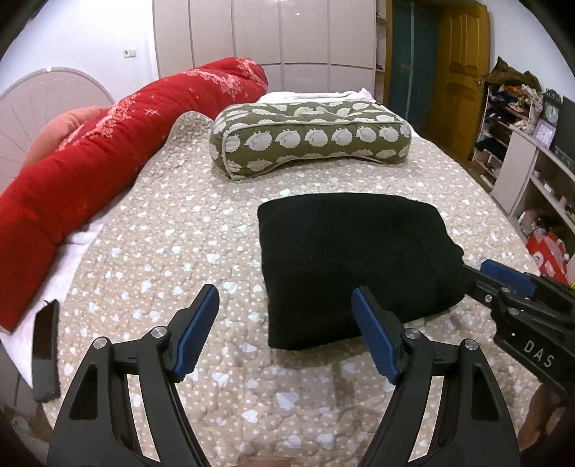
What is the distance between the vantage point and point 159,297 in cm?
21.8

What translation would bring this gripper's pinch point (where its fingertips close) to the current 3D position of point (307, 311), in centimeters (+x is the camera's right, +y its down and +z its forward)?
(1.7, 2.1, 2.2)

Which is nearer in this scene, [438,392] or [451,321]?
[438,392]

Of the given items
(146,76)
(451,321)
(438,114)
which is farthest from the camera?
(438,114)

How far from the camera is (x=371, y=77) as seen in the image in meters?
1.579

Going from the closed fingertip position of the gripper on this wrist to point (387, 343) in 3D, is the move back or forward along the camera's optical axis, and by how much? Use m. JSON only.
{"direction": "back", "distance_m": 0.060}

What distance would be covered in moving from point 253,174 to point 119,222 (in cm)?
26.6

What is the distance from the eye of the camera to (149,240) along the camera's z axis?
0.283m

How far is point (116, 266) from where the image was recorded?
249mm

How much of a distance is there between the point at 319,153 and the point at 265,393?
384mm

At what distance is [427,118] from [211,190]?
358.2 centimetres

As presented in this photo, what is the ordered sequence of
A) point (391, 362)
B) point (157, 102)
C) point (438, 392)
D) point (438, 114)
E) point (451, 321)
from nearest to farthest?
point (391, 362) → point (438, 392) → point (451, 321) → point (157, 102) → point (438, 114)

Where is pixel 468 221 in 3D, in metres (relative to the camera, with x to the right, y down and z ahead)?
(0.306, -0.023, 0.275)

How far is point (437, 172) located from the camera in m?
0.402

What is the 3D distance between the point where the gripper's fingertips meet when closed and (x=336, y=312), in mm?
51

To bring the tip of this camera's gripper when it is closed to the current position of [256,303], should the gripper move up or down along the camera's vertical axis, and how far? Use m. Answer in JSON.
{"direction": "down", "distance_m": 0.033}

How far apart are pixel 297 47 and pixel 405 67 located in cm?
177.5

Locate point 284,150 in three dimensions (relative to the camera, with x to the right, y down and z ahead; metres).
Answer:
(-0.001, -0.147, 0.364)

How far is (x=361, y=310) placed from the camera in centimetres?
10.2

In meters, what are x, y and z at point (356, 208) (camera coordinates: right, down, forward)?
(0.072, -0.026, 0.214)

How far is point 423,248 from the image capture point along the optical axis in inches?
7.85

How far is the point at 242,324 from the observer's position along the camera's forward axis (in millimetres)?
196

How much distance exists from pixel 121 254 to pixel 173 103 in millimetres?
437

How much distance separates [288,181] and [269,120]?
114 millimetres

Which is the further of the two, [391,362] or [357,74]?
[357,74]

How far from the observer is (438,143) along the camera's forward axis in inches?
86.69
